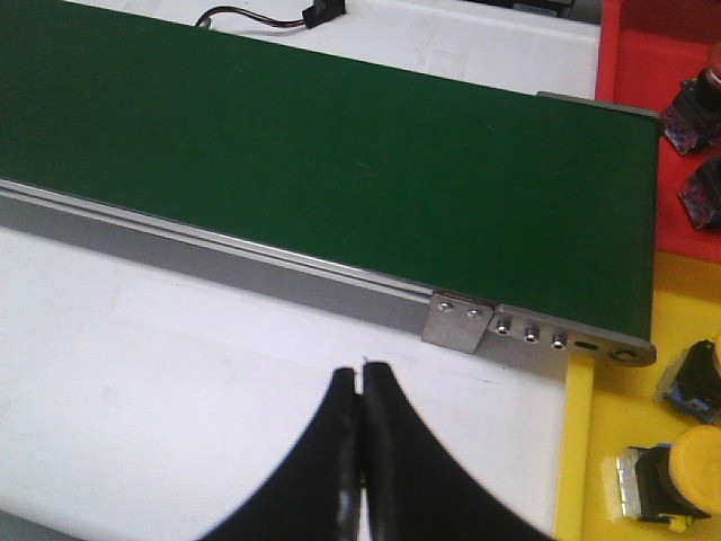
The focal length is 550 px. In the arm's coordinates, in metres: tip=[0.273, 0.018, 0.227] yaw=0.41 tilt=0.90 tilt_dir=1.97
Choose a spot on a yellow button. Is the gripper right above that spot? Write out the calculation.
Yellow button: at (694, 461)
Spot straight below the gripper: (366, 507)
Gap right in the image ≈ 0.142 m
Gap up in the image ≈ 0.016 m
Image right, in the arm's axes = (cos(yaw), sin(yaw)) = (cos(0.41), sin(0.41)) = (0.917, 0.399)
Image up, in the arm's axes = (-sin(yaw), cos(yaw)) = (-0.399, 0.917)
Move = gap right × image right + gap up × image up = 0.142 × (0.917, 0.399) + 0.016 × (-0.399, 0.917) = (0.124, 0.071) m
New position = tip + move = (0.273, 0.018) + (0.124, 0.071) = (0.397, 0.089) m
Length of the move = √(0.124² + 0.071²) = 0.143 m
Lined up (within 0.02 m)? 0.143 ≥ 0.02, so no
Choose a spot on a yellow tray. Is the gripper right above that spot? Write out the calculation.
Yellow tray: at (614, 414)
Spot straight below the gripper: (366, 507)
Gap right in the image ≈ 0.146 m
Gap up in the image ≈ 0.058 m
Image right, in the arm's axes = (cos(yaw), sin(yaw)) = (cos(0.41), sin(0.41)) = (0.917, 0.399)
Image up, in the arm's axes = (-sin(yaw), cos(yaw)) = (-0.399, 0.917)
Move = gap right × image right + gap up × image up = 0.146 × (0.917, 0.399) + 0.058 × (-0.399, 0.917) = (0.111, 0.111) m
New position = tip + move = (0.273, 0.018) + (0.111, 0.111) = (0.384, 0.129) m
Length of the move = √(0.111² + 0.111²) = 0.157 m
Lined up (within 0.02 m)? 0.157 ≥ 0.02, so no
